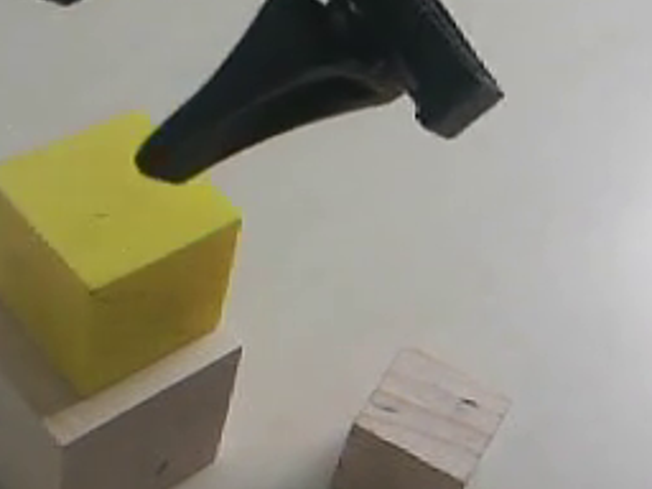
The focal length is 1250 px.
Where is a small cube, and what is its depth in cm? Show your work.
Position in the image: (421, 434)
Edge pixels: (363, 414), (470, 472)
Apparent size = √((470 − 363)² + (472 − 414)²) = 122 px
True size ≈ 4.6 cm
Distance from the camera = focal length × true size ÷ apparent size = 1250 × 4.6 ÷ 122 = 47.1 cm
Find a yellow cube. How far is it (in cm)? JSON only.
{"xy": [110, 261], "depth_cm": 38.3}
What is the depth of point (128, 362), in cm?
42.2
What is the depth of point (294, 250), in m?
0.596
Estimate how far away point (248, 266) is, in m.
0.583
